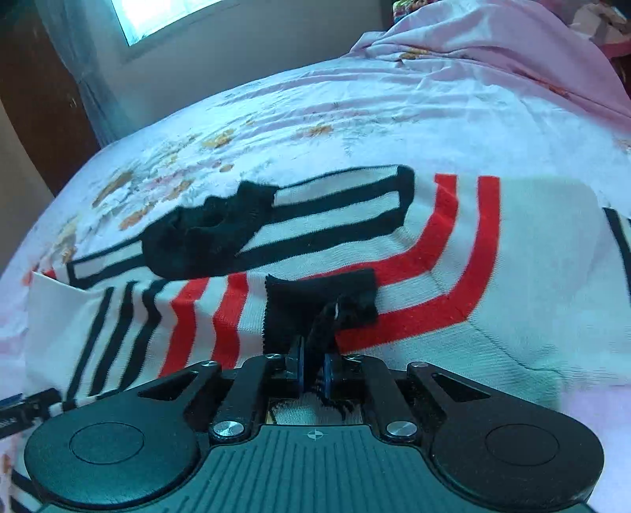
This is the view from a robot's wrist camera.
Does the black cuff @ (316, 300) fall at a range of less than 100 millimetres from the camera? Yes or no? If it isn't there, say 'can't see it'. no
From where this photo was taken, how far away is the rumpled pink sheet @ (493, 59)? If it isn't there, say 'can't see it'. 373 millimetres
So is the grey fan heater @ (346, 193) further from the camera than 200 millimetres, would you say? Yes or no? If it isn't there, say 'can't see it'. can't see it
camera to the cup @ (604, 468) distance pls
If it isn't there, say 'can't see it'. can't see it
